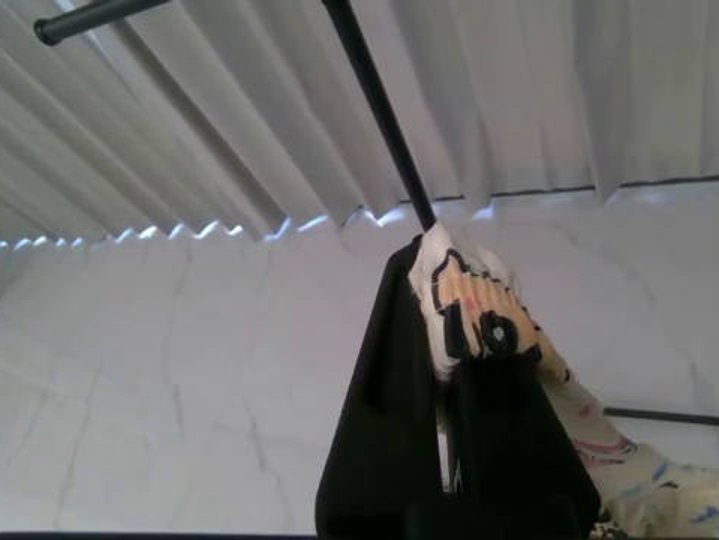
Pick the nearer of point [45, 318] and point [313, 392].
Answer:
Point [313, 392], it seems.
Is the separation between point [33, 297] and the camera under 11 feet? True or false?
Answer:
true
Are the camera and point [65, 227] separated by more than 4 feet? True or false?
Answer:
true
Please determine how far apart point [283, 230] and point [65, 227] are. In feet, please. Roughly is fine.
Answer:
Looks like 5 feet.
Which is nearer to the camera, would you say: point [29, 491] or point [520, 144]?
Answer:
Point [520, 144] is closest.
From where this photo was taken, how far away is point [283, 230] in feet? Roughly is fine.
Answer:
I'd say 7 feet.
How far does point [313, 392] sit from point [29, 491] in feet? Roughly is fine.
Answer:
~4 feet
